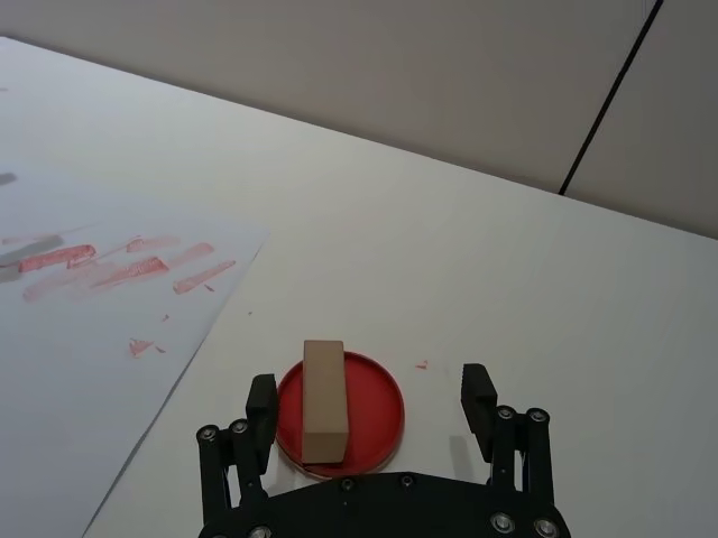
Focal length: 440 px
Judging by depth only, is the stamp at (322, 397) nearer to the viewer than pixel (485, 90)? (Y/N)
Y
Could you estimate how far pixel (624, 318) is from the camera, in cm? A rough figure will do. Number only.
31
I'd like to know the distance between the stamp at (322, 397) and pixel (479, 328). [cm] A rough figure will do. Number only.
13
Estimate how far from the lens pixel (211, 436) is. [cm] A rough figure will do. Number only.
14
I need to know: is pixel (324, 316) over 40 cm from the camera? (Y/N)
N
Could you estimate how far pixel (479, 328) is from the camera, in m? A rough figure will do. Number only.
0.28
